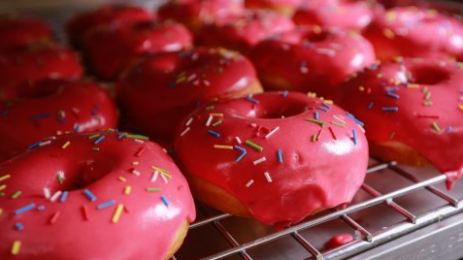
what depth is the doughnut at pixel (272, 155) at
363 mm.
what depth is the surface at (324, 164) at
365 mm.
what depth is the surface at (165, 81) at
464 mm.
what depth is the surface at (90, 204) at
325 mm.
